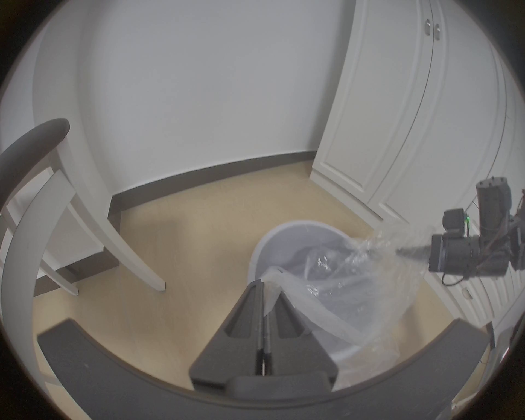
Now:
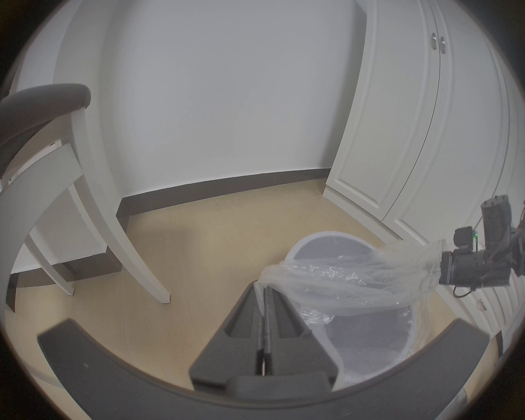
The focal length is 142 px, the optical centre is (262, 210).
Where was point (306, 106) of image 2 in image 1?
[290, 89]
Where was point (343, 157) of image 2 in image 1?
[329, 141]
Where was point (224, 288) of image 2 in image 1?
[214, 273]
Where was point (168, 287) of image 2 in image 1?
[163, 276]
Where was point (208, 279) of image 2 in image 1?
[199, 265]
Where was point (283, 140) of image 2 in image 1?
[267, 125]
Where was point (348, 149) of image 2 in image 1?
[334, 133]
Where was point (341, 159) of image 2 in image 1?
[326, 142]
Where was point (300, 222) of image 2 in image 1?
[285, 206]
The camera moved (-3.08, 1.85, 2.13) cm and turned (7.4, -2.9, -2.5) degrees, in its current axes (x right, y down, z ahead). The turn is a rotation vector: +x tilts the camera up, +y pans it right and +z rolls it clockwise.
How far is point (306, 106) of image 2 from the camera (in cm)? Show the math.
In image 1: (290, 89)
Lens distortion: too large to triangulate
Depth by eye ≈ 66.5 cm
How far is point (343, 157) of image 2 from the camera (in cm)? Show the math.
In image 1: (329, 141)
Lens distortion: too large to triangulate
Depth by eye ≈ 69.6 cm
